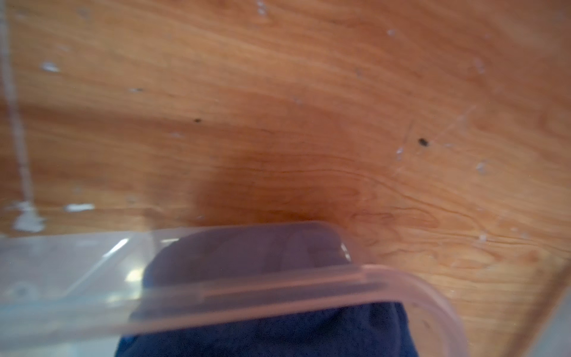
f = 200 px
Operator: Which is further off, the point at 371,52 or the point at 445,203?
Robot: The point at 445,203 is farther.
Operator: How far does the point at 462,245 sit from the point at 186,177?
Robot: I get 15.8 cm.
Operator: how far away is the point at 186,177 from the camera in this shot
Robot: Roughly 9.1 cm.
